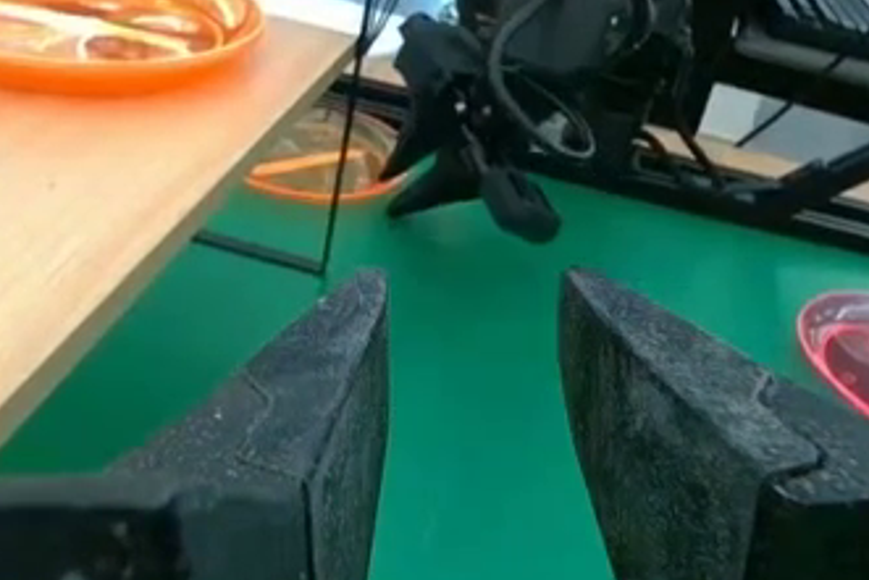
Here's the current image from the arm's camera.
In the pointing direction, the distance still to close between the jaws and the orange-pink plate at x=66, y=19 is 27.0 centimetres.
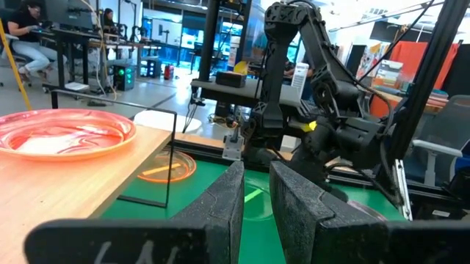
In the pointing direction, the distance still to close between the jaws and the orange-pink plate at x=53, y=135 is 17.4 centimetres.
